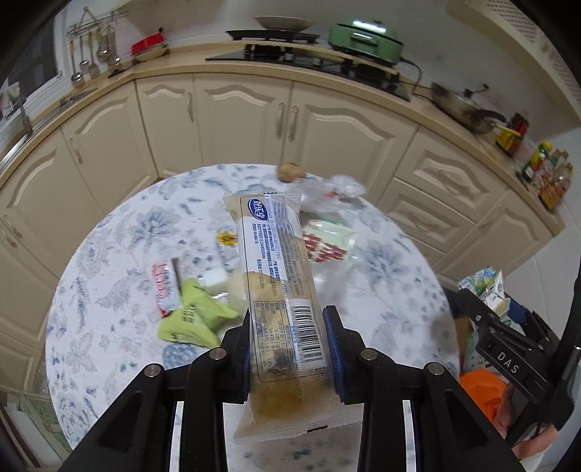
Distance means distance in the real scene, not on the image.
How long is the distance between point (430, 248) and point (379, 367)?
101.7cm

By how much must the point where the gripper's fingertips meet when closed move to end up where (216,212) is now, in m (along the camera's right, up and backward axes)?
(-0.117, 0.104, -0.206)

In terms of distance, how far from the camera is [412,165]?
64.6 centimetres

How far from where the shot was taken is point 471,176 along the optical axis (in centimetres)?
56.0

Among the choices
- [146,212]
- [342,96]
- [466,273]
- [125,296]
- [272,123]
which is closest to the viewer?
[125,296]

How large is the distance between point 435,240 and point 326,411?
3.219ft

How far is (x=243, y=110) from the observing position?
0.690 metres

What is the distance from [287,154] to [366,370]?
0.843 metres

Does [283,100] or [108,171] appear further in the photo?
[108,171]

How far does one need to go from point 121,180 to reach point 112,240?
963 mm

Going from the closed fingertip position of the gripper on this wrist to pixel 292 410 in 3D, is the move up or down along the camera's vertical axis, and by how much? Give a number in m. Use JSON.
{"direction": "down", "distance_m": 0.034}

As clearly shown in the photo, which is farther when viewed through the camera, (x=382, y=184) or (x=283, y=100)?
(x=382, y=184)

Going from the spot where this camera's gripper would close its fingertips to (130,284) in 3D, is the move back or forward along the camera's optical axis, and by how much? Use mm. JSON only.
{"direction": "forward", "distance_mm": 128}

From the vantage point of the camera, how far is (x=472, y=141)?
0.501 meters

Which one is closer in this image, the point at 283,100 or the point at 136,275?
the point at 136,275

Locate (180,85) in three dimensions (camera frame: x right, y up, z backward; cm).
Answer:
(-44.2, 68.0, -63.1)

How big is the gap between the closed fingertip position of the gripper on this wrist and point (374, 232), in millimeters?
267

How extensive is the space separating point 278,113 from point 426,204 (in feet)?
2.052

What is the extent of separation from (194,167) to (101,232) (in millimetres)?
859

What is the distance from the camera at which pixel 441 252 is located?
34.99 inches

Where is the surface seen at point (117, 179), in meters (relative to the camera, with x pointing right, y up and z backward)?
(-0.911, 0.404, -0.884)

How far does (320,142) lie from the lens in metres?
0.714

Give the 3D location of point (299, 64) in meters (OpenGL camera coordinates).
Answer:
(0.020, 0.647, -0.564)

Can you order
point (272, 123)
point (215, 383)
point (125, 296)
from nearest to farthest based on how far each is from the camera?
point (215, 383), point (125, 296), point (272, 123)

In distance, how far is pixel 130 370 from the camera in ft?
0.672

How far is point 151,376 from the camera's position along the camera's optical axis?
63 millimetres

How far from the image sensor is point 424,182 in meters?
0.675
